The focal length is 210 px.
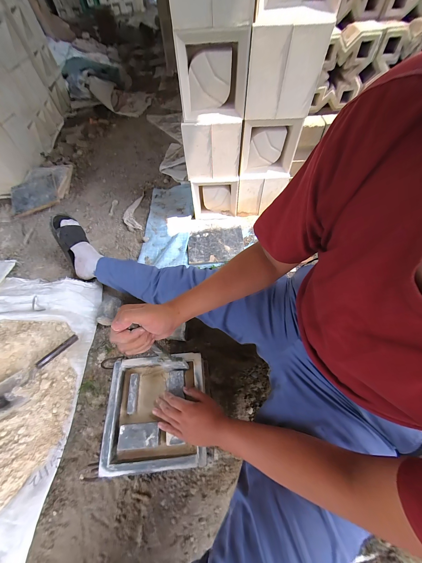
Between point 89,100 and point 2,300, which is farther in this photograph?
point 89,100

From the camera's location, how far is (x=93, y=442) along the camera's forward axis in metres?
0.583

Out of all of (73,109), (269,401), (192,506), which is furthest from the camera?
(73,109)

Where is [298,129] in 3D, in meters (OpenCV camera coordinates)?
(0.316, -0.549, 0.746)

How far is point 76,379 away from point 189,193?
3.183 ft

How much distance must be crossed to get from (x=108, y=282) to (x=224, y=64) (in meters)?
0.818

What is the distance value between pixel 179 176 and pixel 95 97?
1290 mm

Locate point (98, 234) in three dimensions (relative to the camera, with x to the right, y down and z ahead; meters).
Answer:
(-0.559, -0.233, 1.023)

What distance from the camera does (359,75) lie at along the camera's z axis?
74.6cm

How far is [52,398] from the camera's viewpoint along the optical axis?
0.625m

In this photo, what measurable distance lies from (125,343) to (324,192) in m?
0.340

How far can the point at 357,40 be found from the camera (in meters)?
0.687

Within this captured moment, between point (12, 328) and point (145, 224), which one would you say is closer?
point (12, 328)

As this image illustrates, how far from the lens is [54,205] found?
1.087 metres

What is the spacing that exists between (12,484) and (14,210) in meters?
1.202

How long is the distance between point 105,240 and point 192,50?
77.1 cm

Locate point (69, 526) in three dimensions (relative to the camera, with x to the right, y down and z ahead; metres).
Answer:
(-0.348, 0.601, 0.505)

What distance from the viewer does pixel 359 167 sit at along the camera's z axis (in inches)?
7.64

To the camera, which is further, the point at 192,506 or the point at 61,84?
the point at 61,84

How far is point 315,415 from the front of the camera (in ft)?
1.228

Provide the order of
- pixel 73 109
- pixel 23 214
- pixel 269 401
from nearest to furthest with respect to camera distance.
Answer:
pixel 269 401
pixel 23 214
pixel 73 109

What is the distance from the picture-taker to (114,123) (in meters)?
1.552

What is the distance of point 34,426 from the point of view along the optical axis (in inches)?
22.89
